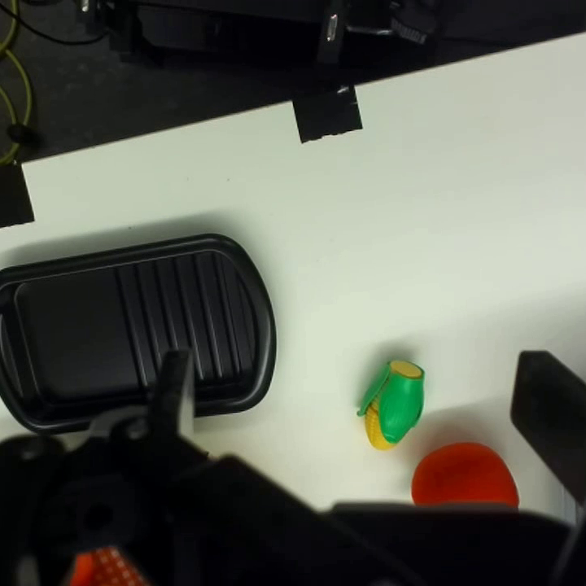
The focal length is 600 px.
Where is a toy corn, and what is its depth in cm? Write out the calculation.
Position in the image: (394, 403)
Endpoints: (368, 438), (421, 369)
Size in the image = √((421 − 368)² + (438 − 369)²) = 87 px
Physical size ≈ 7.2 cm
Depth = focal length × physical size ÷ size in the image = 600 × 7.2 ÷ 87 = 49.7 cm
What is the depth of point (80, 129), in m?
1.306
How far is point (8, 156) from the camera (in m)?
1.340
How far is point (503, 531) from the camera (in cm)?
9.1
